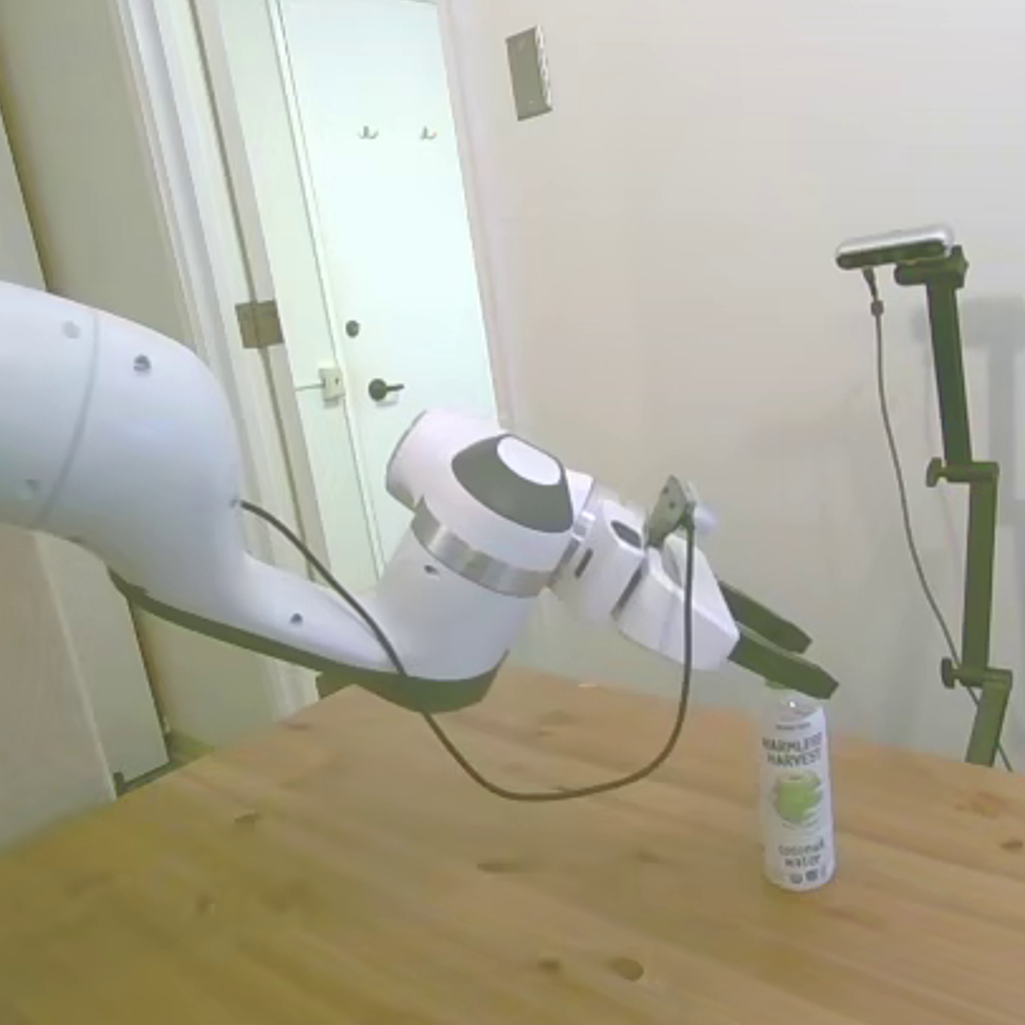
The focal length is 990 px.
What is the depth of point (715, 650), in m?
0.65
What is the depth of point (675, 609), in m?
0.65
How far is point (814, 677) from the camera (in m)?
0.71
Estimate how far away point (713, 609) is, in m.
0.68
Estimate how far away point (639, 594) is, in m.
0.65
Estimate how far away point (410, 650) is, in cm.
61.7
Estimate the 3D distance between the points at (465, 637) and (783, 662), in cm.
23.5
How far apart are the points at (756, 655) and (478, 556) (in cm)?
22.4
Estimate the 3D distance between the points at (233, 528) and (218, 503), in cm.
2.9
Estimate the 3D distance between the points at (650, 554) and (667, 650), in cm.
7.0
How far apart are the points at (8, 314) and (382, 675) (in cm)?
29.0
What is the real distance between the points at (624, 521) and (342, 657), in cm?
21.4
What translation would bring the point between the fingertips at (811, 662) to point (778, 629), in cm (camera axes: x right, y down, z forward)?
-1.9, -2.2, 3.0
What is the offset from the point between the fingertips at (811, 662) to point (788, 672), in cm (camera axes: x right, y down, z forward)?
-2.8, 0.1, -4.9
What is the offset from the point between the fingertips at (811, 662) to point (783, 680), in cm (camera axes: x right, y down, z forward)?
-3.1, 0.7, -4.7
